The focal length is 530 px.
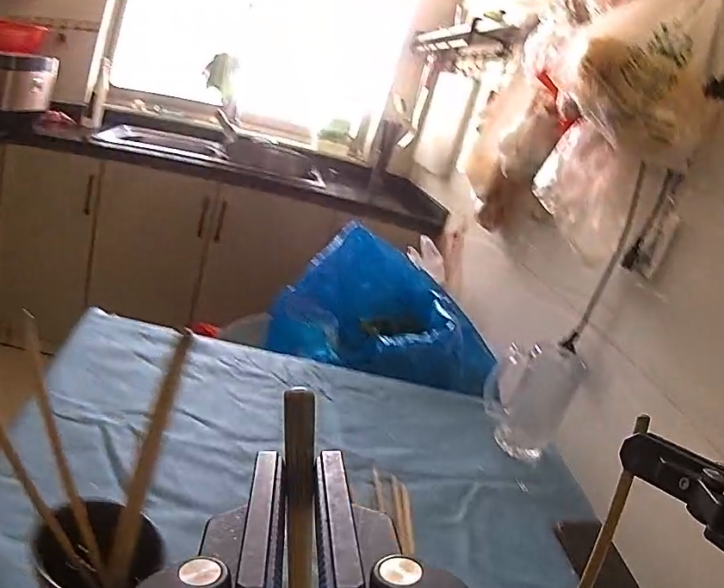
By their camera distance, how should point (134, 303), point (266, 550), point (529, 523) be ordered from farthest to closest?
1. point (134, 303)
2. point (529, 523)
3. point (266, 550)

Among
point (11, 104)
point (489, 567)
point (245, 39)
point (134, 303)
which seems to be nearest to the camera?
point (489, 567)

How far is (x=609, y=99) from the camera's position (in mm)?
693

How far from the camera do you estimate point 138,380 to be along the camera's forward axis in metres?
0.570

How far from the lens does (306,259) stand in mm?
1675

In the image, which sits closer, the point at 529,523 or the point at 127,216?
the point at 529,523

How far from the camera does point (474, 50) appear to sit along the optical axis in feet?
5.322

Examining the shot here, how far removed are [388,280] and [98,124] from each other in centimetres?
127.7

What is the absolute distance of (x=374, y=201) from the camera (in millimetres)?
1694

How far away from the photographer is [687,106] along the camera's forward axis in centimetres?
64.2

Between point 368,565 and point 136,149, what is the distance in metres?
1.612

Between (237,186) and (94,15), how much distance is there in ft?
3.436

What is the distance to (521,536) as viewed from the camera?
0.541 metres

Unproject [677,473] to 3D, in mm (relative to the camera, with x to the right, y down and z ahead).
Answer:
(138, 73, 188)

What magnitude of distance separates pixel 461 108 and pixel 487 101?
25.9cm

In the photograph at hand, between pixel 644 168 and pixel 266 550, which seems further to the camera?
pixel 644 168

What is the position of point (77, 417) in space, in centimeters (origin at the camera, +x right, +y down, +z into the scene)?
(-28.7, 12.3, 47.1)

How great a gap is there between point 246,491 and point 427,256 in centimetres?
106.7

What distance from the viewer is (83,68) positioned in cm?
176.7

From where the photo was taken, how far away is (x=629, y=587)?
491 millimetres

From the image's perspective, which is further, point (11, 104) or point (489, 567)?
point (11, 104)

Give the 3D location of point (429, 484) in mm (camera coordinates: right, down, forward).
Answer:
(81, 218, 582)

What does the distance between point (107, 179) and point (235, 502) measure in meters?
1.319
